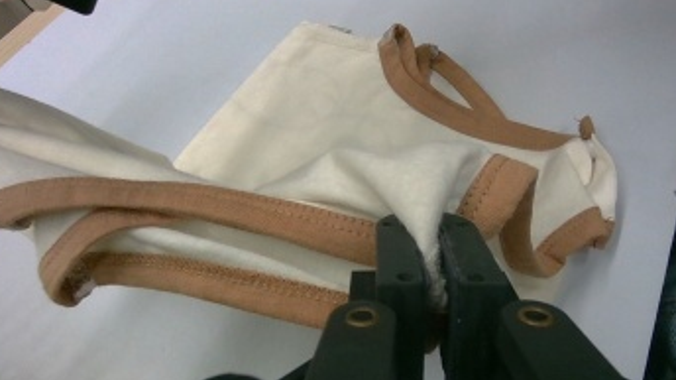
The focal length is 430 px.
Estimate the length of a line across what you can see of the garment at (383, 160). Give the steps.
True size ~ 21.9 cm
Opposite edges: (31, 229), (589, 121)
Size in the image = sqrt((589 - 31)**2 + (229 - 121)**2) = 568 px
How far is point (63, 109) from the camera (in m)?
0.31
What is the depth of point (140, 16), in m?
0.36
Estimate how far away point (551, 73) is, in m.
0.24
